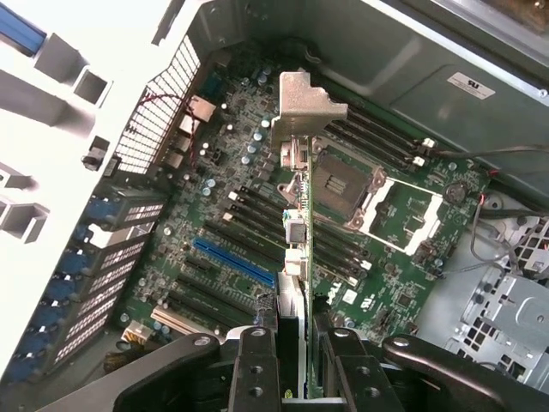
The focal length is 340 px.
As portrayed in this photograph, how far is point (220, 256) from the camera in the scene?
0.34m

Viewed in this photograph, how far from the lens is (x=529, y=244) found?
1.136 ft

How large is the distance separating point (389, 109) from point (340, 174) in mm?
82

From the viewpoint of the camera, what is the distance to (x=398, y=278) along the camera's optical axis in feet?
1.15

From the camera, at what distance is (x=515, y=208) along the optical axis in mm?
369

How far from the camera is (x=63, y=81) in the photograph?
1.143ft

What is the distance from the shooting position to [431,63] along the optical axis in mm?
237

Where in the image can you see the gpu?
(302, 219)

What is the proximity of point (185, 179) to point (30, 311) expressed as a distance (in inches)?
7.02

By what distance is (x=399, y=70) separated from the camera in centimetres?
26.7

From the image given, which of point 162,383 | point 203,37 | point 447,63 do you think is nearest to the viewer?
point 162,383

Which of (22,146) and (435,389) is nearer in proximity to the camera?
(435,389)

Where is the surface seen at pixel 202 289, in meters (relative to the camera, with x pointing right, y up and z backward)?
(-0.073, -0.081, -0.344)

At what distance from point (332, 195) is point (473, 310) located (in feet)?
0.67

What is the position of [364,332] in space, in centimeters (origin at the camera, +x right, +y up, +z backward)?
(9.5, -12.8, -35.3)

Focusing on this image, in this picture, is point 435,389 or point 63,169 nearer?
point 435,389

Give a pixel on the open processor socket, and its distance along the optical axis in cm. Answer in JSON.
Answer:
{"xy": [343, 184], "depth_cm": 34.3}

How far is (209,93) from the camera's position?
13.08 inches

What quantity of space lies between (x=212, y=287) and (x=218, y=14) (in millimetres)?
244
